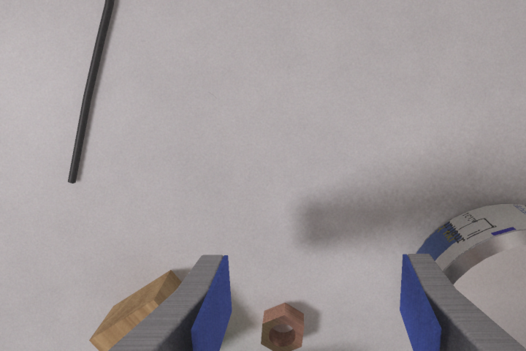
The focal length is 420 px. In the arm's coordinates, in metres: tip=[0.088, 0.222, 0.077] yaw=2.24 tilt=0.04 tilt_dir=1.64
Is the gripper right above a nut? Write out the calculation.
Nut: pixel (280, 338)
Spot straight below the gripper: (312, 232)
Gap right in the picture: about -0.015 m
Gap up in the picture: about -0.053 m
Picture right, in the arm's axes = (cos(yaw), sin(yaw)) = (cos(2.24), sin(2.24)) = (-0.620, 0.784)
Picture up, in the arm's axes = (-sin(yaw), cos(yaw)) = (-0.784, -0.620)
Move = gap right * picture right + gap up * picture up = -0.015 * (-0.620, 0.784) + (-0.053) * (-0.784, -0.620) = (0.051, 0.021) m
Goal = tip + move = (0.088, 0.222) + (0.051, 0.021) = (0.139, 0.243) m
Distance to move = sqrt(0.051^2 + 0.021^2) = 0.055 m
Lined up (within 0.02 m)? 0.055 >= 0.02, so no
